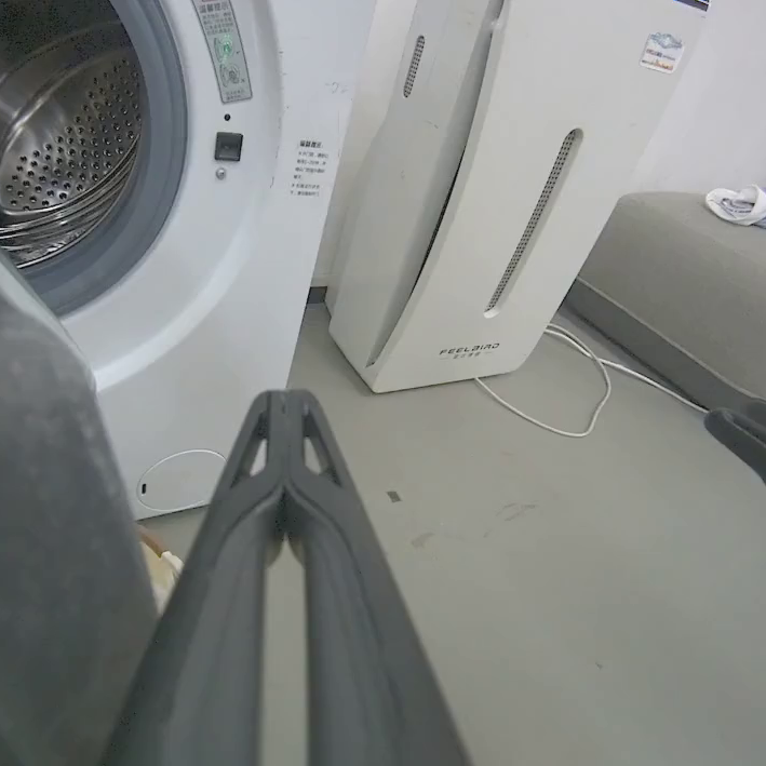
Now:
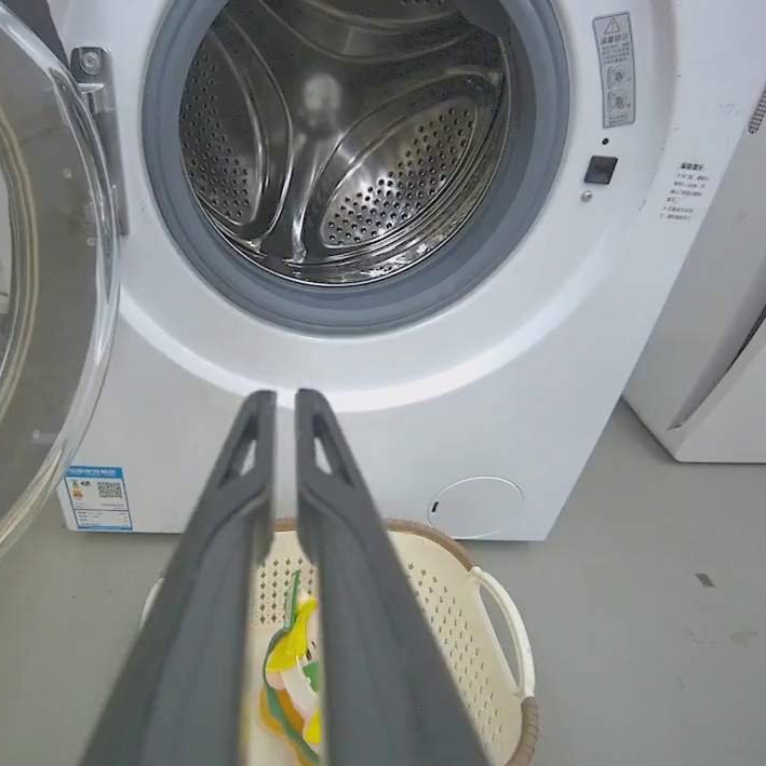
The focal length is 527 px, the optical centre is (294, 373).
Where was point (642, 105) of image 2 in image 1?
[256, 80]
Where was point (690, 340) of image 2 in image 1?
[376, 287]
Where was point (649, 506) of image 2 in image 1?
[353, 437]
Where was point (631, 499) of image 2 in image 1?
[338, 434]
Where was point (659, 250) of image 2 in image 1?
[297, 223]
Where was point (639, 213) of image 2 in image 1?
[270, 190]
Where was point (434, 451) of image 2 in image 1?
[126, 434]
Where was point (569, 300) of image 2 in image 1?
[225, 275]
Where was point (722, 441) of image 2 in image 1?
[407, 371]
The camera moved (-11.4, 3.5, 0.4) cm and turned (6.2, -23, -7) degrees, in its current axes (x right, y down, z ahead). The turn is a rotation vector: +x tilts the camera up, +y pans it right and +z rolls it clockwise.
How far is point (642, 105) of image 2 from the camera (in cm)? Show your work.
In image 1: (256, 80)
Lens distortion: too large to triangulate
Depth ≈ 40.3 cm
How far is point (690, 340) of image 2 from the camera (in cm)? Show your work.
In image 1: (376, 287)
Lens distortion: too large to triangulate
Depth ≈ 81.1 cm
